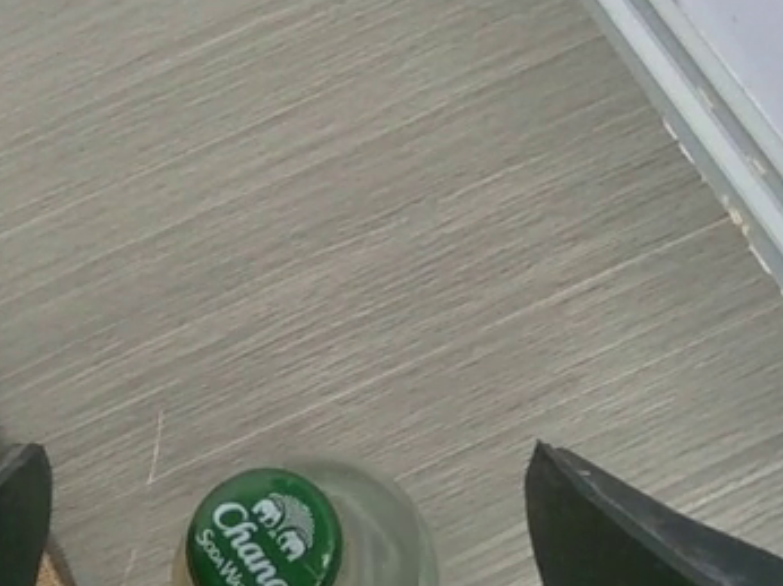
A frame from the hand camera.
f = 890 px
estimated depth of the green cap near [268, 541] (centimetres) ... 14.6
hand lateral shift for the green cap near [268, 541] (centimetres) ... 0.3 left
